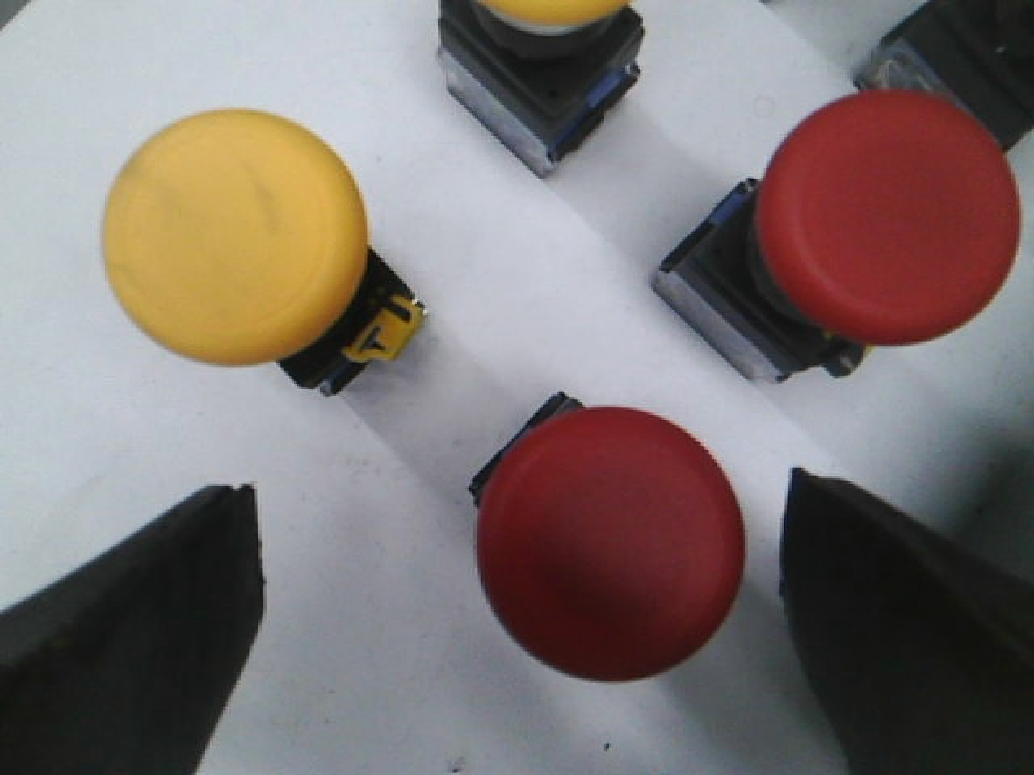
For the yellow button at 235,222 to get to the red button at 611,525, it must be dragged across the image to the right.
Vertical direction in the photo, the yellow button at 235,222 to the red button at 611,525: down.
